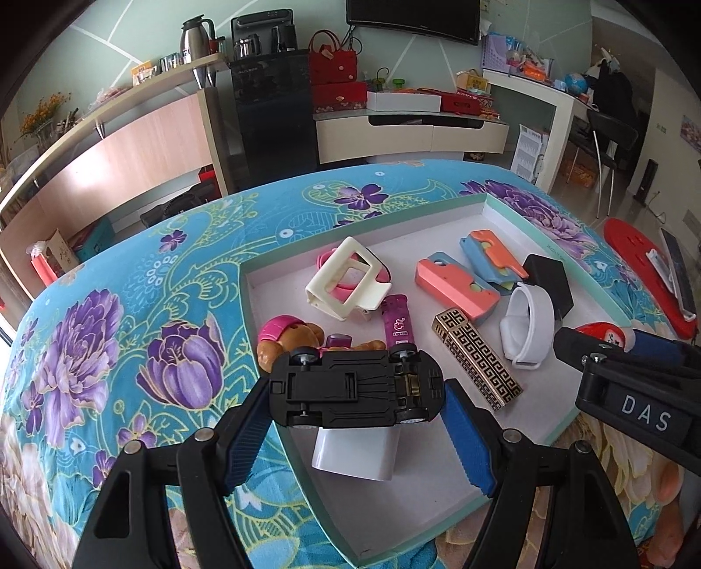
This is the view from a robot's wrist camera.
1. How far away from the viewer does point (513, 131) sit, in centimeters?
157.5 centimeters from the camera.
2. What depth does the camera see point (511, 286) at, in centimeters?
Point (511, 286) sits about 20.7 centimeters away.
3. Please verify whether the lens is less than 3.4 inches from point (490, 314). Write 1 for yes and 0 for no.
0
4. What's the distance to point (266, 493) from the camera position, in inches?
Its depth is about 4.9 inches.
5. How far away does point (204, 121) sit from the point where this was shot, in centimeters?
59.8 centimeters from the camera.
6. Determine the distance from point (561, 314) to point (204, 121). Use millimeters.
Around 982 millimeters.
